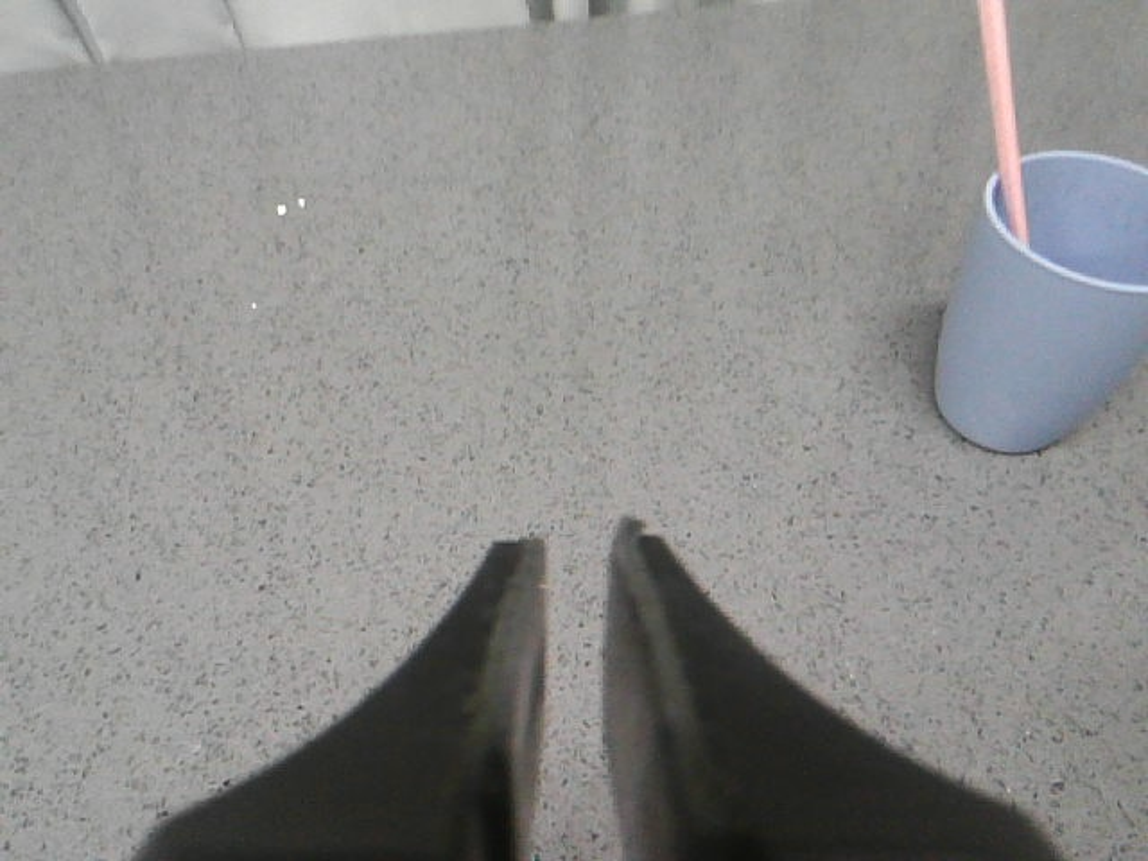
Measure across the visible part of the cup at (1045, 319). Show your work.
Real size ≈ 12.0 cm
Opposite edges: (1032, 451), (1062, 151)
Apparent size = √((1062 − 1032)² + (451 − 151)²) = 301 px
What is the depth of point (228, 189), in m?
0.50
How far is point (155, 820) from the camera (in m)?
0.28
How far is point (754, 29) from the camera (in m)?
0.62
